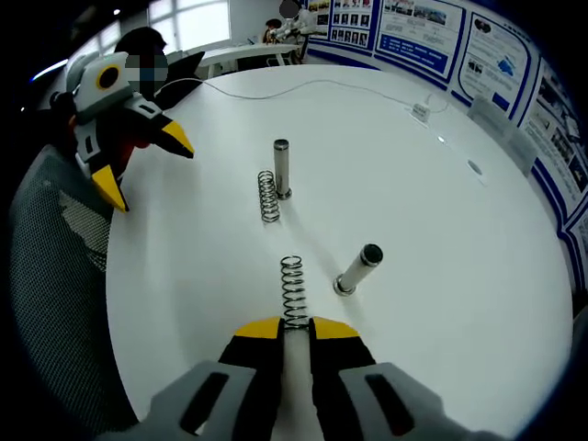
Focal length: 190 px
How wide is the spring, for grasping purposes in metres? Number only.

0.016

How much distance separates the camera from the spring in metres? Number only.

0.136

